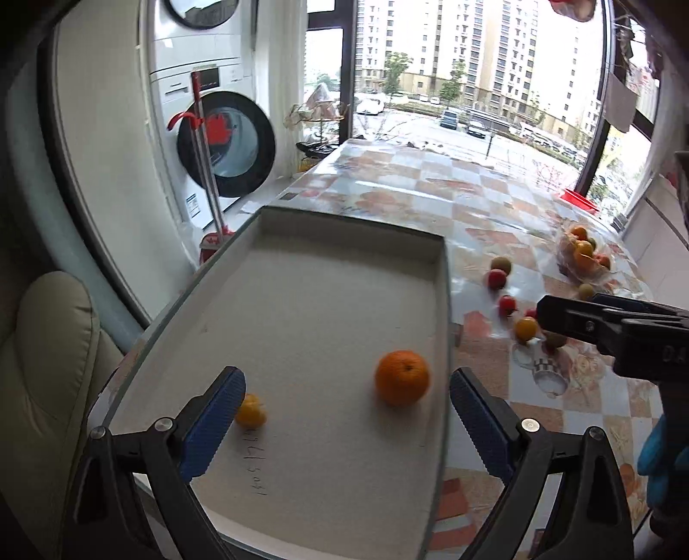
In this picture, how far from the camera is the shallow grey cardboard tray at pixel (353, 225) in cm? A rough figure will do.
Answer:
About 28 cm
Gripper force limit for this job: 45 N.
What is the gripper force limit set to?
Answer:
The gripper force limit is 45 N.
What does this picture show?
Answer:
A gripper reaches over a shallow tray holding an orange and a smaller yellow-orange fruit, on a checked tabletop with more fruit, near a large window and a white front-loading machine.
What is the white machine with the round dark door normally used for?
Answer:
It is normally used for doing laundry.
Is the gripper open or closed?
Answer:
It is open.
